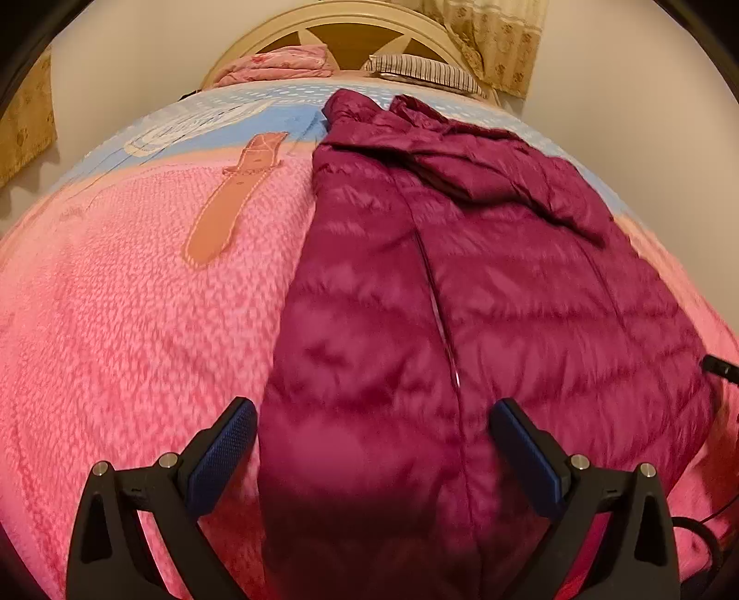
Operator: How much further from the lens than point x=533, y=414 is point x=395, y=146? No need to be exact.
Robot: My estimate is 11 cm.
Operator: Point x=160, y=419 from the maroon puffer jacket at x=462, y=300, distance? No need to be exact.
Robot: Roughly 15 cm in a straight line.
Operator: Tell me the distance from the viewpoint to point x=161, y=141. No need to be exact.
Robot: 32 cm.
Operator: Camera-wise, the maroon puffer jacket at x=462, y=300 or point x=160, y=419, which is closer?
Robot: Pretty sure it's point x=160, y=419.
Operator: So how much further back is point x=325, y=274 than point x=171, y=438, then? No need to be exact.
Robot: 4 cm farther.
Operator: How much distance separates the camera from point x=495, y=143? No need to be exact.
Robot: 24 cm.
